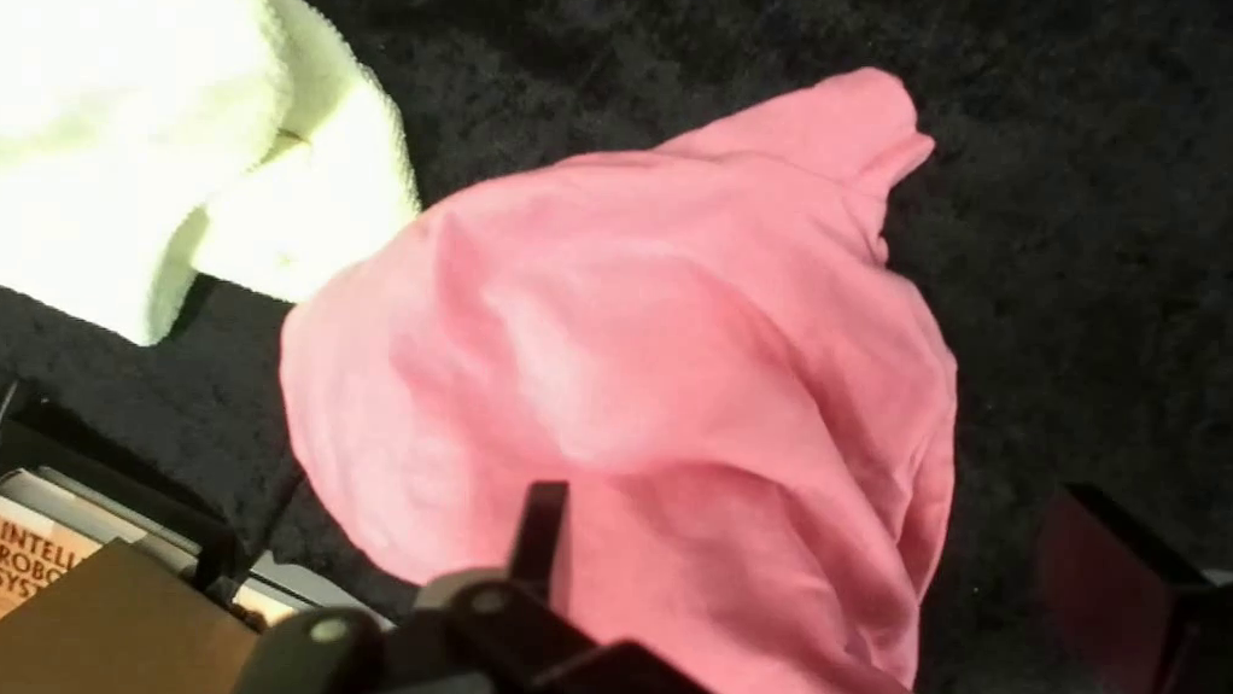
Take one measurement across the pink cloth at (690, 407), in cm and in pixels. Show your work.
True size ≈ 17.6 cm
Opposite edges: (294, 447), (953, 382)
Apparent size = √((953 - 294)² + (447 - 382)²) = 662 px
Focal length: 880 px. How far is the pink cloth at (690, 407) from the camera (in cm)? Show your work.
Distance = focal length × true size / apparent size = 880 × 17.6 / 662 = 23.4 cm
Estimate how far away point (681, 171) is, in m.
0.220
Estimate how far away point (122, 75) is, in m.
0.212
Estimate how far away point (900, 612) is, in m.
0.253
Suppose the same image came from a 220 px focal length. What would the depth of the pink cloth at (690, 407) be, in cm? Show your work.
Distance = focal length × true size / apparent size = 220 × 17.6 / 662 = 5.8 cm
